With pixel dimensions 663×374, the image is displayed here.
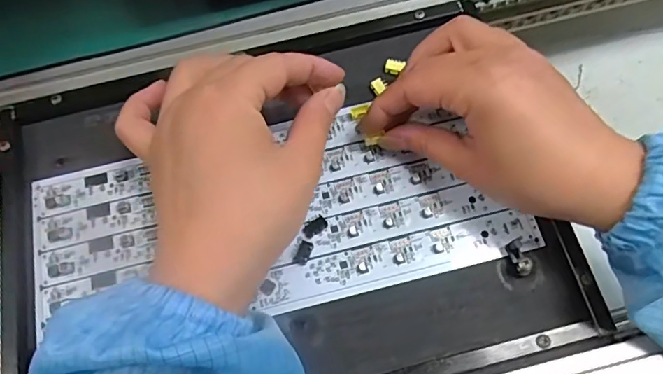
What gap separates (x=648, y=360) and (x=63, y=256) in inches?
13.20

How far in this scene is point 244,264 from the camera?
21.6 centimetres

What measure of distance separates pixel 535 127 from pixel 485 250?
0.278 feet

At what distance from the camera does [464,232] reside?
30.2 centimetres

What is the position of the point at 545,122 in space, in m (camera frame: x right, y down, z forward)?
(0.104, -0.031, 0.244)

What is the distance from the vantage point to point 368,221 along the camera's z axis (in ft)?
1.002

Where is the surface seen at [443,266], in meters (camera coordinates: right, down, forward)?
(0.065, 0.046, 0.295)

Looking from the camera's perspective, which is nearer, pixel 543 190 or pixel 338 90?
pixel 543 190

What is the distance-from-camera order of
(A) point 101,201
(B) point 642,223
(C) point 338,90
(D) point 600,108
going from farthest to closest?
(D) point 600,108 → (A) point 101,201 → (C) point 338,90 → (B) point 642,223

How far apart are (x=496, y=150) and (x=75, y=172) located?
0.853 ft

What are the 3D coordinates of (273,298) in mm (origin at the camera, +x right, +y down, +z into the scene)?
(-33, 65, 292)

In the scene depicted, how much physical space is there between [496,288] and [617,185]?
87mm

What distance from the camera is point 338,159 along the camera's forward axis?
32.1 centimetres

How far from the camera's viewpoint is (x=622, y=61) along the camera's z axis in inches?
18.03

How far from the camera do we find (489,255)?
0.971ft

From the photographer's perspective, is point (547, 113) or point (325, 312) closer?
point (547, 113)

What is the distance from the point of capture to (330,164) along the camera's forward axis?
1.047 ft

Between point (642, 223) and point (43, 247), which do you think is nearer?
point (642, 223)

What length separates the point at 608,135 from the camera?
25.3 cm

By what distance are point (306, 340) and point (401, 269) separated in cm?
6.7

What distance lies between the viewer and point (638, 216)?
23.5cm

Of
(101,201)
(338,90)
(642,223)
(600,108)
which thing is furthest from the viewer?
(600,108)

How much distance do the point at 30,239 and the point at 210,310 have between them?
0.169 meters
